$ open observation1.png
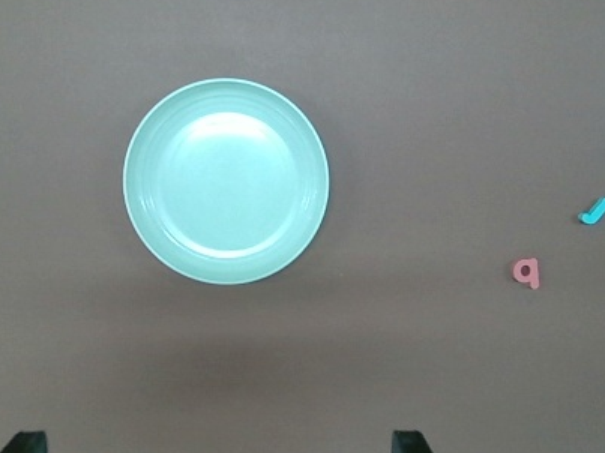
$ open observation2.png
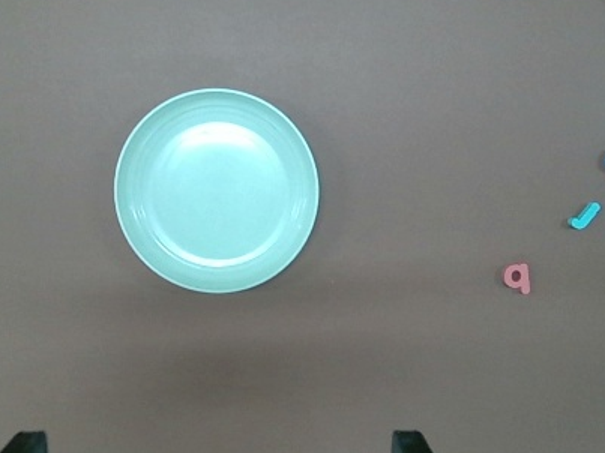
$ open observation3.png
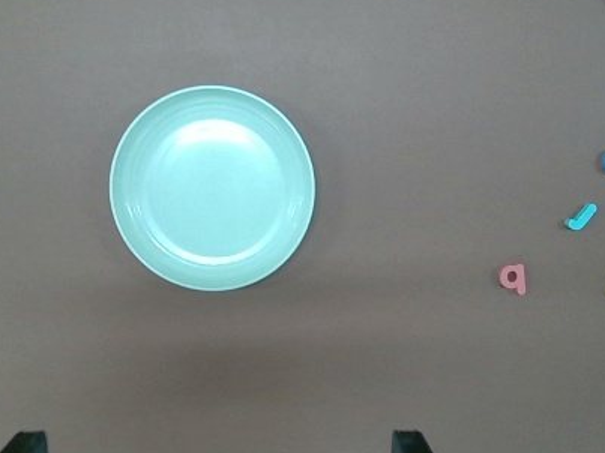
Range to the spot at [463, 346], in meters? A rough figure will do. 0.62 m
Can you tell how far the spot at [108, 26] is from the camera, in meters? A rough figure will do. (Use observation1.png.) 0.55 m
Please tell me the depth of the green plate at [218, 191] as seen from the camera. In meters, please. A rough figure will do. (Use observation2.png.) 0.58 m
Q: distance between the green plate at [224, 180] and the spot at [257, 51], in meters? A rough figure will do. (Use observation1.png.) 0.13 m
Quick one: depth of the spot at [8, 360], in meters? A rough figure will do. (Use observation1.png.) 0.59 m
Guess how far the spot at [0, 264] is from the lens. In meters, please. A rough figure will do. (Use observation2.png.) 0.57 m
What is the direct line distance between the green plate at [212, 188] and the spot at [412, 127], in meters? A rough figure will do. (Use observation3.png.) 0.21 m
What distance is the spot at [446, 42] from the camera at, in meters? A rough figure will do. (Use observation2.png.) 0.58 m
